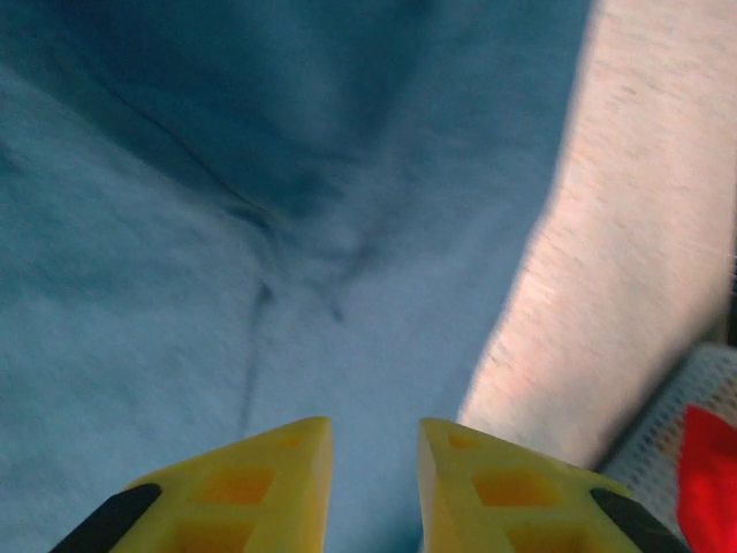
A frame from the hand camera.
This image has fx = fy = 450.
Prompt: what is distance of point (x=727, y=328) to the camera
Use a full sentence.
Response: Relative to the camera, point (x=727, y=328) sits at a depth of 21.7 inches.

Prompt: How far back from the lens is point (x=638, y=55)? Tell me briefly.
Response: Along the camera's viewing axis, point (x=638, y=55) is 8.5 inches out.

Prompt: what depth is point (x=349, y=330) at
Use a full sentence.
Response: From the viewpoint of this photo, point (x=349, y=330) is 7.0 inches away.

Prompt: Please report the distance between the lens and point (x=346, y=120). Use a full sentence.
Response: As far as I can tell, point (x=346, y=120) is 5.5 inches from the camera.

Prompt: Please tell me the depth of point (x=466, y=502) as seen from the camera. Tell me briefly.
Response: Point (x=466, y=502) sits 2.4 inches from the camera.

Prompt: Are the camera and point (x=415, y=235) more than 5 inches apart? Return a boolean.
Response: true

